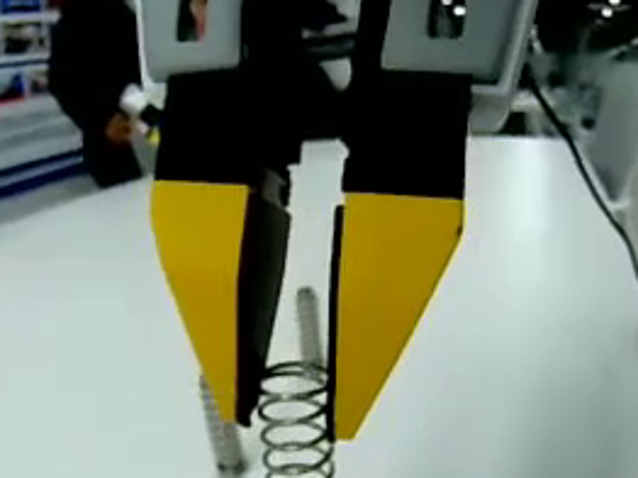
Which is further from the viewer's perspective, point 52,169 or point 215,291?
point 52,169

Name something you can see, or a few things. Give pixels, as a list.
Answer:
- held spring (298, 467)

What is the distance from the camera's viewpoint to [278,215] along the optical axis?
4.25 inches

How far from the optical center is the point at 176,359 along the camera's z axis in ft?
1.185

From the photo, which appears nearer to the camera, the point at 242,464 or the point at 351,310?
the point at 351,310

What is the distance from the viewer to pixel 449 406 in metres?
0.281

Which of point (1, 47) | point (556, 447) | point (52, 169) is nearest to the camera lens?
point (556, 447)

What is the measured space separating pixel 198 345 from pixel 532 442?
21.5 cm

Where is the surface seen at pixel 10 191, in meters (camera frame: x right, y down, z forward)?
(-1.428, -0.253, 2.105)

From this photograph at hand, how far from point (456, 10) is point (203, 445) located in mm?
250

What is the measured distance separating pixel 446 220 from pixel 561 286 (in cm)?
40.3

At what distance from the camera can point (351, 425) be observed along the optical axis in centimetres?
8.9

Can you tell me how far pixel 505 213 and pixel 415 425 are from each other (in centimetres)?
47.7

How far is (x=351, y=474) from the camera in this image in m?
0.233

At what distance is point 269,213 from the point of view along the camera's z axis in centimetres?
9.9

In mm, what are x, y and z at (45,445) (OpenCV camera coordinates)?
(-165, 121, 262)

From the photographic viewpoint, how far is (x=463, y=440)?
0.249 metres

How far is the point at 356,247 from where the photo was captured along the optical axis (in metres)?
0.084
